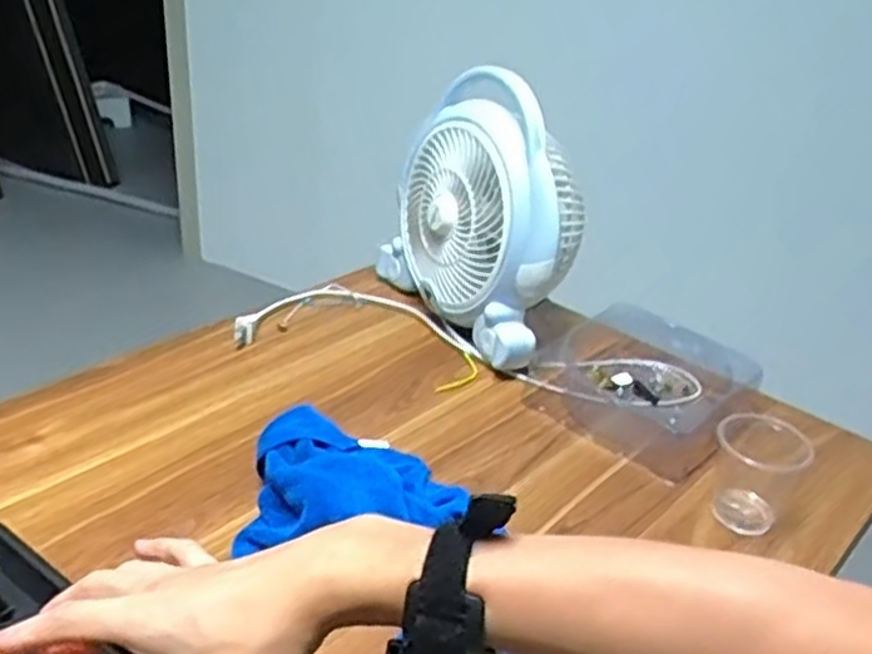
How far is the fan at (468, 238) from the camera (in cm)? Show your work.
Endpoints: (532, 89), (433, 313)
Real size ~ 25.9 cm
Size in pixels = sqrt((532 - 433)**2 + (313 - 89)**2) = 245 px
Focal length ~ 840 px
Distance = focal length * real size / size in pixels = 840 * 25.9 / 245 = 88.8 cm
